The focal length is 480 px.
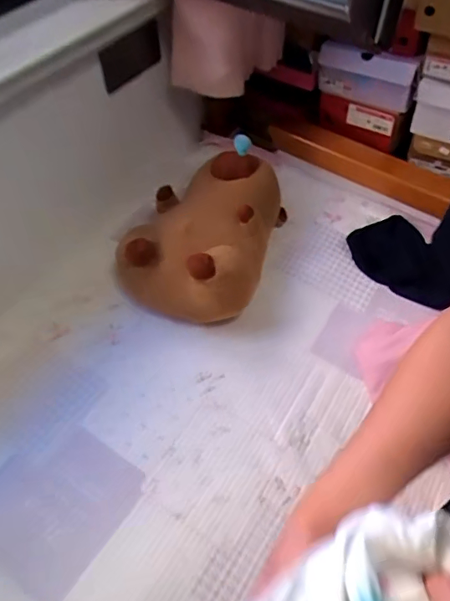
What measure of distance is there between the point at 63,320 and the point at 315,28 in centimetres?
93.7

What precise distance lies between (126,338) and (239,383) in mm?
261

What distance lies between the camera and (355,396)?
0.951m

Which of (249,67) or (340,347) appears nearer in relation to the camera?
(340,347)

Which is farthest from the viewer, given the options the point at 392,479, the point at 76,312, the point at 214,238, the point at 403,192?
the point at 403,192

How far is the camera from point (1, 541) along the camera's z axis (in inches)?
31.14

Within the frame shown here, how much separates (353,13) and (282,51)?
525mm

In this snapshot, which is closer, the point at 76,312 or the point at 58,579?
the point at 58,579

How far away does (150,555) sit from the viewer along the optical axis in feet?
2.594

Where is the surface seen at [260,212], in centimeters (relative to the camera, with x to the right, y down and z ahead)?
(7.5, -18.6, 101.0)

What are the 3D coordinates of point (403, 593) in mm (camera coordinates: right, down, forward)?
(137, 225, 368)

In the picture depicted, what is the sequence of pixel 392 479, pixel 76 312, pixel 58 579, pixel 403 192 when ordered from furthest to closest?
pixel 403 192 → pixel 76 312 → pixel 58 579 → pixel 392 479

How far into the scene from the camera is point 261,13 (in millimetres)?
973

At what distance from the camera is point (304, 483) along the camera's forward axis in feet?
2.827

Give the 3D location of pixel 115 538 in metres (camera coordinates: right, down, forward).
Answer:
(-0.184, 0.399, 0.804)

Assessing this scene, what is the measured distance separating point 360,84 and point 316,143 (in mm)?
166

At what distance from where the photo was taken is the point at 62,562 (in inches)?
31.23

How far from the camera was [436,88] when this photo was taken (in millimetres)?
1058

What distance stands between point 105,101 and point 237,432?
77.5 centimetres

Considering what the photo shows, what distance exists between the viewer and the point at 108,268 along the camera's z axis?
1.258 m

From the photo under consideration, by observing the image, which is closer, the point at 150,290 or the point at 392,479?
the point at 392,479

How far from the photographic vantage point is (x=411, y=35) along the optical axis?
38.25 inches

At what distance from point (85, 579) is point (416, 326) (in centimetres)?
74.0
